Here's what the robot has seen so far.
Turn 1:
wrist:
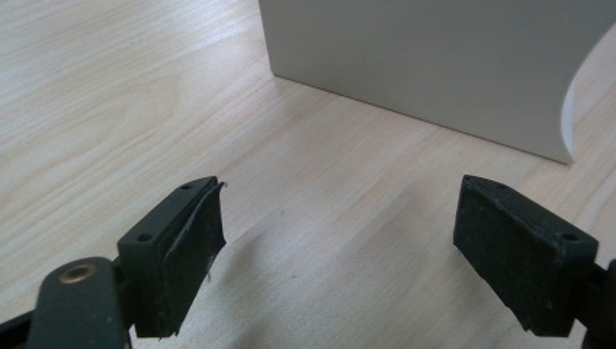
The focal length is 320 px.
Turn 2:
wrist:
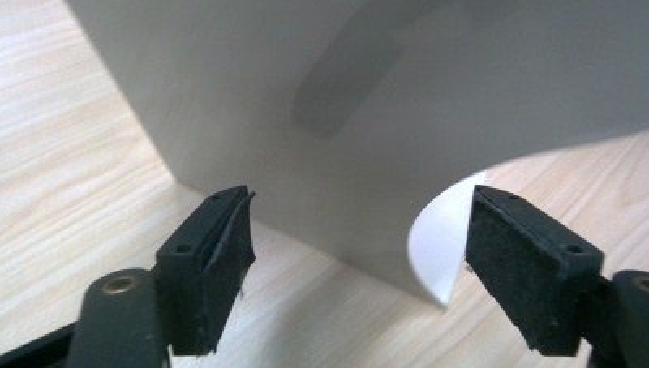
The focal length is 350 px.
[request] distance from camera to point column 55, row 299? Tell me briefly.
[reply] 5.6 inches from the camera.
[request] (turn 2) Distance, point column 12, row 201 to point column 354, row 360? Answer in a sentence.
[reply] That's roughly 6.8 inches.
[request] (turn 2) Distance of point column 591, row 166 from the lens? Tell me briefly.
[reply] Approximately 7.5 inches.
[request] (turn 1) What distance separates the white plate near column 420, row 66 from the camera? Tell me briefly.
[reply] About 4.9 inches.
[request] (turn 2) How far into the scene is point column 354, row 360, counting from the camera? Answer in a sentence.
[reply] It's roughly 5.3 inches from the lens.
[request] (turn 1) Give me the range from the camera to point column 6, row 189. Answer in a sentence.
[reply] I'd estimate 5.2 inches.
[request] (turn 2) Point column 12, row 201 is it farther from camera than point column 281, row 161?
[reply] Yes.
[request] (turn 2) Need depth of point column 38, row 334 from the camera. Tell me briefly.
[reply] Looks like 5.3 inches.
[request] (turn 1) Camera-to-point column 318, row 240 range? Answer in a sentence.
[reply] That's 4.7 inches.
